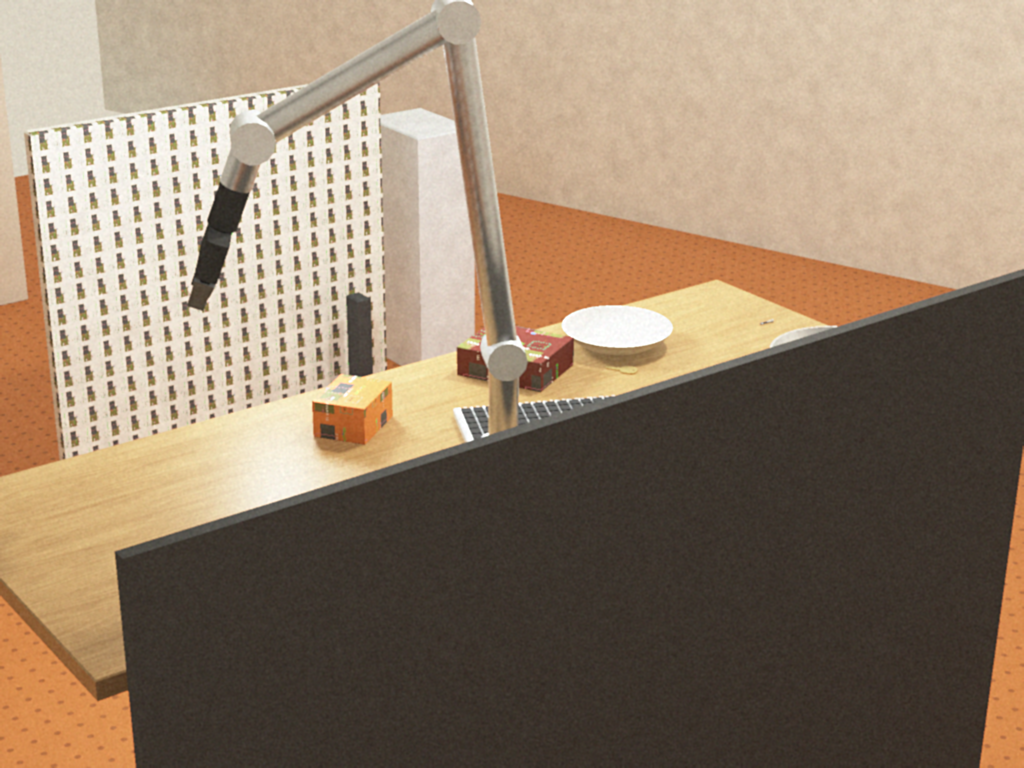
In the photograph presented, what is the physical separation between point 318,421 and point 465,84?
23.60 inches

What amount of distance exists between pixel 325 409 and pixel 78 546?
451 mm

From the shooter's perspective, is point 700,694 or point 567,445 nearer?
point 567,445

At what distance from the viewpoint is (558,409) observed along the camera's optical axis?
2697 millimetres

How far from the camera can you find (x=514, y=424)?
2526 mm

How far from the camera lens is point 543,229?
6.400m

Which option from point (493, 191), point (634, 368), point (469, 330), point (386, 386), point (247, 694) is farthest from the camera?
point (469, 330)

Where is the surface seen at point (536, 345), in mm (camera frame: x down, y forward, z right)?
(-63, 2844, 40)

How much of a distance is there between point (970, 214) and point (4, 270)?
314.9 centimetres

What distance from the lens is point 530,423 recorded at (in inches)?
84.50

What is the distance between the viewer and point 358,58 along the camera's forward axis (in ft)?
7.456

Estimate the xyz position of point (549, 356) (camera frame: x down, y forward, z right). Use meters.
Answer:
(-0.044, 2.803, 0.060)

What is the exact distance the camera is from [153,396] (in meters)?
4.172

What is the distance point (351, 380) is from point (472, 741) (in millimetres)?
671

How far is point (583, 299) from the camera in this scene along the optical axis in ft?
18.856

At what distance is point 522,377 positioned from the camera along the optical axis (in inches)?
110.32

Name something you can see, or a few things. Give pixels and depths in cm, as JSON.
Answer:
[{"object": "box", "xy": [352, 409], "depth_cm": 260.0}]

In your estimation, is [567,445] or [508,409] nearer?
[567,445]
